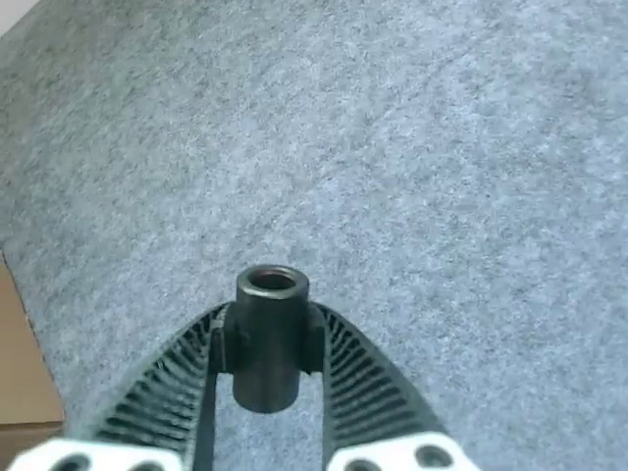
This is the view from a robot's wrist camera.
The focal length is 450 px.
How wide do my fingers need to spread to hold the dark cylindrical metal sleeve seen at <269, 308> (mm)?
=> 16 mm
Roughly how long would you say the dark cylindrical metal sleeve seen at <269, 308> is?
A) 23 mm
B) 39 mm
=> B
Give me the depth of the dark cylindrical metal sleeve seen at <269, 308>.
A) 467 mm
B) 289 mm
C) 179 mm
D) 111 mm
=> D
